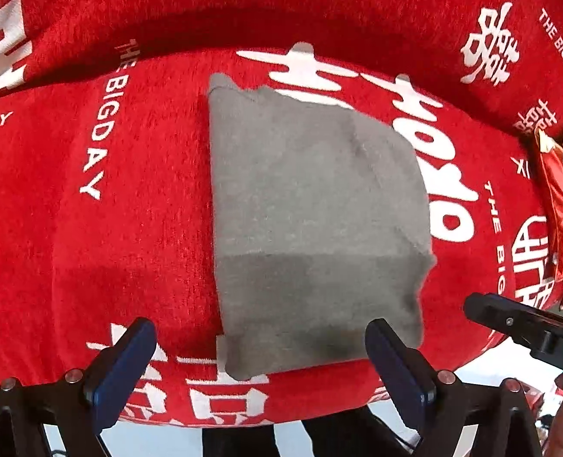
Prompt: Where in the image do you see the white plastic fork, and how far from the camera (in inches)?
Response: The camera can't see the white plastic fork from here.

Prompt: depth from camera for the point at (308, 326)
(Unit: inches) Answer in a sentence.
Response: From where the picture was taken, the point at (308, 326) is about 8.8 inches away.

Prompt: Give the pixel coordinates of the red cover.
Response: (42, 231)

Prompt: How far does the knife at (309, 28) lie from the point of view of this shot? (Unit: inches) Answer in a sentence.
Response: I don't see a knife.

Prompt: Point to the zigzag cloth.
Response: I can't find the zigzag cloth in this picture.

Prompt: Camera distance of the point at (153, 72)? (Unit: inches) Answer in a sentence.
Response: The point at (153, 72) sits 11.6 inches from the camera.

